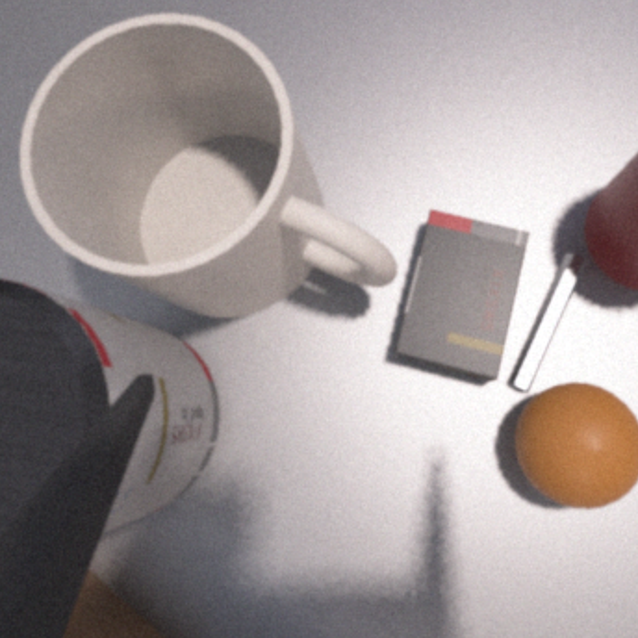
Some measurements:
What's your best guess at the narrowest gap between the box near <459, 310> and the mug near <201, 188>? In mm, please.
14 millimeters
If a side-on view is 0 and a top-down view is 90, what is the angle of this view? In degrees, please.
80°
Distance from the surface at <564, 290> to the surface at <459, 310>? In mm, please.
44 millimeters
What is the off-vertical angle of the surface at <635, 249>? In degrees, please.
0°
